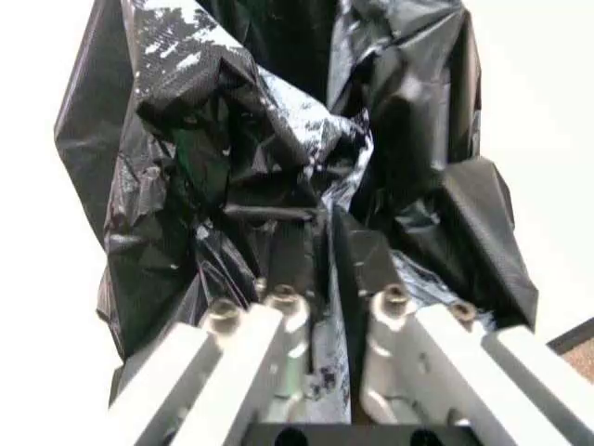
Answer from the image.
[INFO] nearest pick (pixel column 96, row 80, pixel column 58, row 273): pixel column 96, row 80
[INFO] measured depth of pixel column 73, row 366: 0.306 meters
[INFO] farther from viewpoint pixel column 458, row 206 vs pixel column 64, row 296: pixel column 64, row 296
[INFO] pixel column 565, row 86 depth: 0.342 meters
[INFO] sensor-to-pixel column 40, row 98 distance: 0.204 meters
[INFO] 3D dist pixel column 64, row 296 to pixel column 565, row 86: 0.550 meters
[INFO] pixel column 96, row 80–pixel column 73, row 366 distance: 0.240 meters
